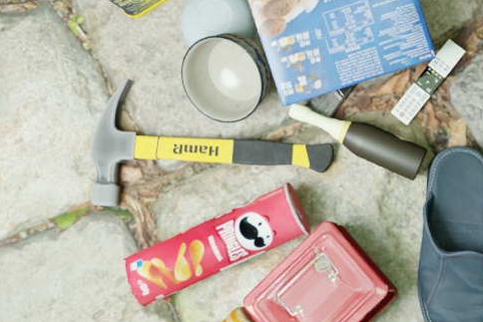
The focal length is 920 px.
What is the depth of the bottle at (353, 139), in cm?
118.9
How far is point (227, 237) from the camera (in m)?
1.139
